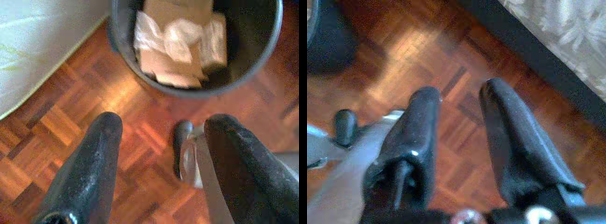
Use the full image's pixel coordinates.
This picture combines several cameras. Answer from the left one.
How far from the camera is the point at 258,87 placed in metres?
0.62

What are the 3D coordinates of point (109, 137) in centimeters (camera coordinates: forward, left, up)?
(7.6, 1.6, -1.0)

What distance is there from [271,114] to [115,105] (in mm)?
526

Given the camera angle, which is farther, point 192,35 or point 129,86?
point 129,86

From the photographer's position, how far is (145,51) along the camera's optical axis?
1.315ft

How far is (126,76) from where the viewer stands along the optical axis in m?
0.62

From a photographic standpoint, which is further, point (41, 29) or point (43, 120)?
point (43, 120)

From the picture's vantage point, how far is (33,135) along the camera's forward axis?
25.32 inches

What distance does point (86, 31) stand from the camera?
559 millimetres

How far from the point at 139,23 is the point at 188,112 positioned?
12.93 inches

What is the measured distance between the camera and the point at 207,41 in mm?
386

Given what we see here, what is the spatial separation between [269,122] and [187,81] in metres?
0.43

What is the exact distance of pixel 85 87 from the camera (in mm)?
639

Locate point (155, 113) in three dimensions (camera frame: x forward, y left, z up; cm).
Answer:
(63.4, -2.1, -0.7)

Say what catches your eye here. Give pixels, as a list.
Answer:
- dark round bin [218, 80]

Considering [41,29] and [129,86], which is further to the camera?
[129,86]

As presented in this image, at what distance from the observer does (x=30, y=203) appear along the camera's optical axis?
0.66 m

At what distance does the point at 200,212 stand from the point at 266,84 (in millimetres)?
488
